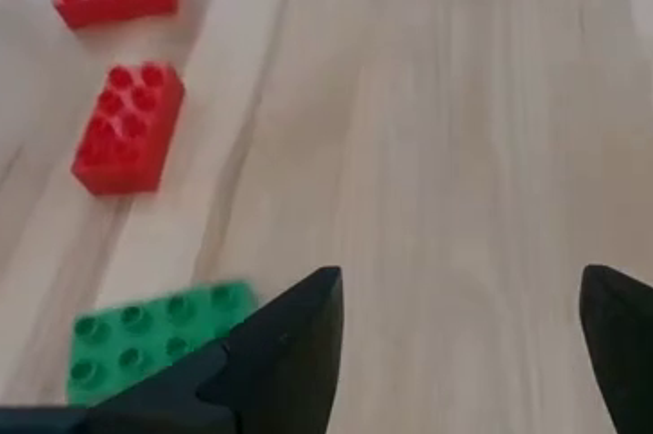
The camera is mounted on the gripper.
### Coming at the green block at (133, 339) from the side nearest the gripper: is that from the left or right in the image?
Right.

### Which direction, right or left, do you sweep the green block at (133, 339) to get it farther from the gripper, as the camera sees it?
Left.

### A curtain is raised over the photo from its bottom edge. Which of the red block at (121, 156) or the green block at (133, 339) gets covered first?
The green block.

### Sorting the image centre and the red block at (121, 156) by x ascending, which comes first, the centre or the object?
The object.

